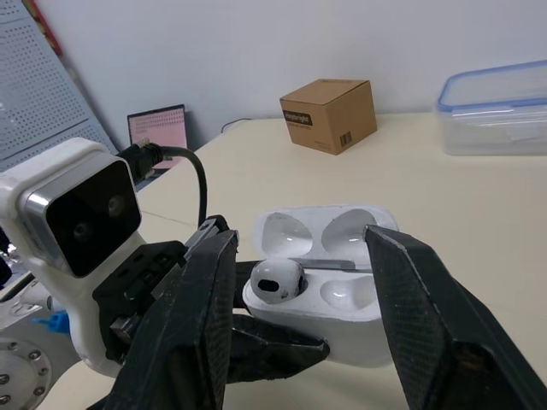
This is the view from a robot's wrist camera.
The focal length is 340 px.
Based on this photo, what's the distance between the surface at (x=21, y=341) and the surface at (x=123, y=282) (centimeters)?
Somewhere around 9.1 cm.

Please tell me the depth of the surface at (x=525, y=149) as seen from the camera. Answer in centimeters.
Depth: 42.4 cm.

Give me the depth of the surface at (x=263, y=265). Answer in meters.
Somewhere near 0.123 m.

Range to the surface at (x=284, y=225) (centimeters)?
It's 13.4 cm away.

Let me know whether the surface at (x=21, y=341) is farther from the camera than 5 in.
Yes.

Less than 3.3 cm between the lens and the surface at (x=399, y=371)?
No.

